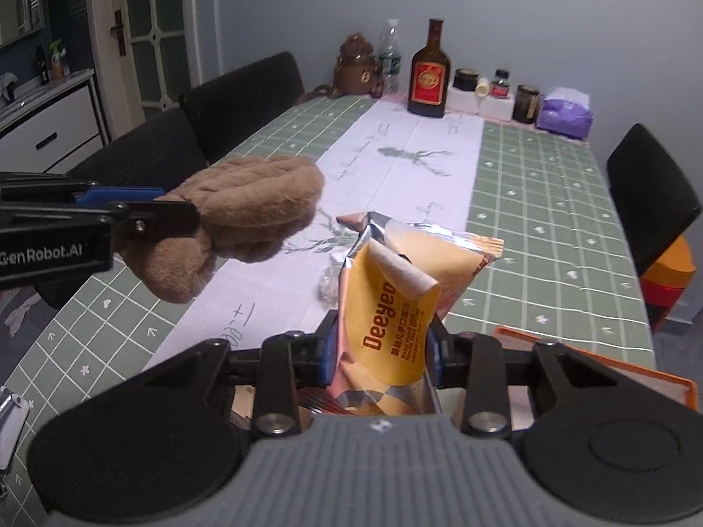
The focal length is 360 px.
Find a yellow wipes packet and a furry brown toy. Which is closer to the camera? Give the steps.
Yellow wipes packet: pixel (391, 300), depth ≈ 13.7 cm
Furry brown toy: pixel (251, 204), depth ≈ 16.3 cm
Compare the depths: 13.7 < 16.3
Closer: yellow wipes packet
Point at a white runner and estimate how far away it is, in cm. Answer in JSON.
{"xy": [400, 164], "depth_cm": 68.7}
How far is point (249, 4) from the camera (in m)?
0.973
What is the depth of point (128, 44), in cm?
131.2
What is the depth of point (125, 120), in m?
1.586
